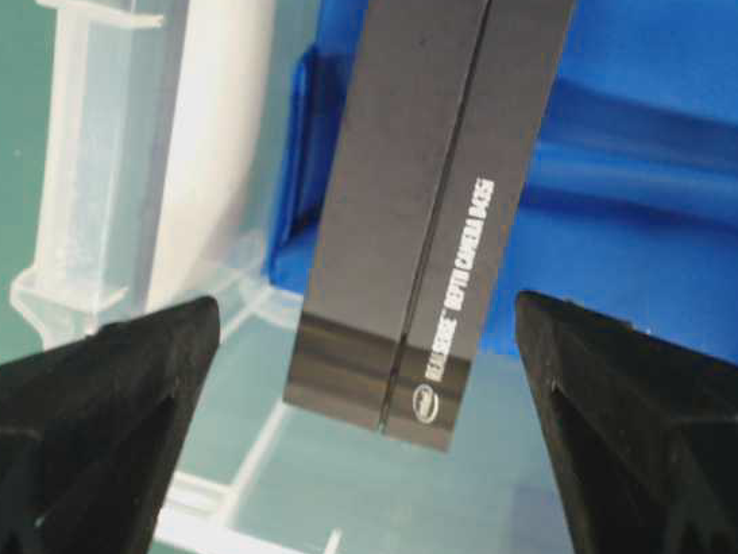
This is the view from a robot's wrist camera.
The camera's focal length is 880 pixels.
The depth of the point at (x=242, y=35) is 25 cm.
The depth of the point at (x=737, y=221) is 32 cm.
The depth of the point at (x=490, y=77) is 23 cm.
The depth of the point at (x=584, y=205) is 32 cm.
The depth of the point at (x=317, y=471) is 27 cm.
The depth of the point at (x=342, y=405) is 26 cm.
